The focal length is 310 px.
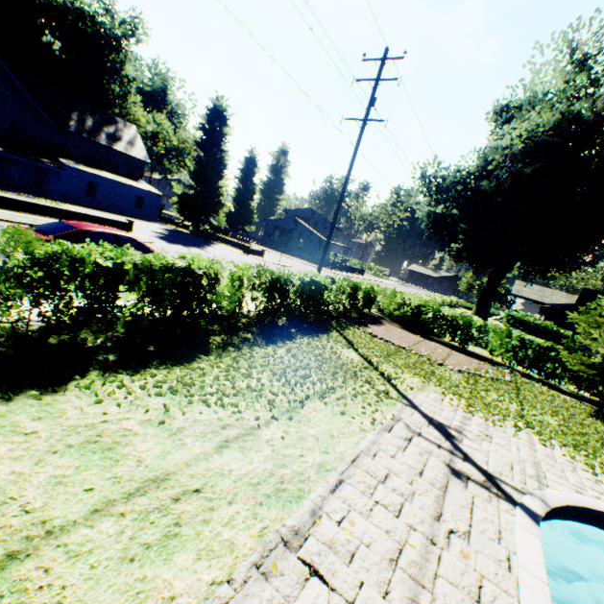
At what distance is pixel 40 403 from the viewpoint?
4.06 metres

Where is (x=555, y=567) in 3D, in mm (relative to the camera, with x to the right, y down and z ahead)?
(4746, 4975, 5680)

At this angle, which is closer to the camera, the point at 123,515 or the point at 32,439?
the point at 123,515

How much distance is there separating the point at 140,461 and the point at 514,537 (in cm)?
504

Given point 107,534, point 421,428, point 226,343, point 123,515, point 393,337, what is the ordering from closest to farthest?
point 107,534 < point 123,515 < point 421,428 < point 226,343 < point 393,337

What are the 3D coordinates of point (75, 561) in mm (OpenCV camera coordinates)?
(-1856, 2126, 2513)

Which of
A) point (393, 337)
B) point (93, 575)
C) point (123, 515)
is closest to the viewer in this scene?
point (93, 575)

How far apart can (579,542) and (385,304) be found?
47.7 feet

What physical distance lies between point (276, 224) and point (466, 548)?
56580mm

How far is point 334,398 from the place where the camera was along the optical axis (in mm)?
6648

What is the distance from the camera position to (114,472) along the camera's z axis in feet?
11.1

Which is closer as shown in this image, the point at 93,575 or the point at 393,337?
the point at 93,575

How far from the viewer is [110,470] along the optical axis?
341 cm

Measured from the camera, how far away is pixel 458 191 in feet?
91.2

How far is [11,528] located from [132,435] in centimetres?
142

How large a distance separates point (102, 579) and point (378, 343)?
35.9ft

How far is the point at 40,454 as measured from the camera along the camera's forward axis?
3.35m

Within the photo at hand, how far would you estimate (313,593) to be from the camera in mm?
2779

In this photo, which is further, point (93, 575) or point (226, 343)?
point (226, 343)

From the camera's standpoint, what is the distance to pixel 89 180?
31.7 meters

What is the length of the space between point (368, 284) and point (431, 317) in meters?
3.98

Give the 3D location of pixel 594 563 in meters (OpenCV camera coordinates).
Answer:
(5.40, 4.81, 5.59)

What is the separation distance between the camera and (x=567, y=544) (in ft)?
18.3
